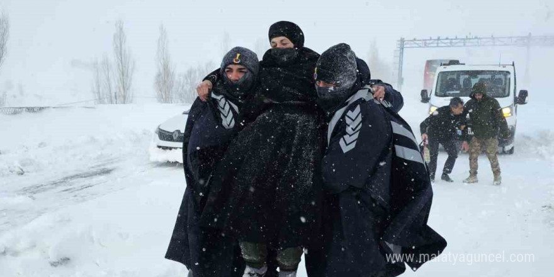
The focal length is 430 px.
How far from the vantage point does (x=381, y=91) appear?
2609mm

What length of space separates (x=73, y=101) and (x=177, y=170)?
5140 centimetres

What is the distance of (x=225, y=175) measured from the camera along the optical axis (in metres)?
2.57

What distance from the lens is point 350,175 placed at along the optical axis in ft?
7.76

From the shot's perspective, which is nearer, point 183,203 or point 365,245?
point 365,245

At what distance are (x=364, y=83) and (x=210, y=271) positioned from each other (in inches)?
59.6

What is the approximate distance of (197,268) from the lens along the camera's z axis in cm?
270

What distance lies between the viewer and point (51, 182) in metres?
7.89

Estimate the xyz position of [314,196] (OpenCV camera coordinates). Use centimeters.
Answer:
(21, 33, 245)

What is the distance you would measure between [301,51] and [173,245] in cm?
153

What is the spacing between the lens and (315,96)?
2666mm

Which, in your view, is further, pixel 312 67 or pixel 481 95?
pixel 481 95

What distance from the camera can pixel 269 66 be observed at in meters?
2.81

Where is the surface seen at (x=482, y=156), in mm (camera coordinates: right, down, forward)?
(5133, 448, 10789)

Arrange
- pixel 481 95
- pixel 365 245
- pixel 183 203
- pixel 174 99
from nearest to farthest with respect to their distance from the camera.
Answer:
pixel 365 245 < pixel 183 203 < pixel 481 95 < pixel 174 99

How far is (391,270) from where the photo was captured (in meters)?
2.62

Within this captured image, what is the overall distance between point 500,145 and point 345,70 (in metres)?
9.22

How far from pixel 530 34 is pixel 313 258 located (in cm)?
4670

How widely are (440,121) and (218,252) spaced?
6.13 metres

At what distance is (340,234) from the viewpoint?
2.42m

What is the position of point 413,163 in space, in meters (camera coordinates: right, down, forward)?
(0.78, 0.15, 2.49)

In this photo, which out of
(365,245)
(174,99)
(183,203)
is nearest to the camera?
(365,245)

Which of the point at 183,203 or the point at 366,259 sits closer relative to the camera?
the point at 366,259
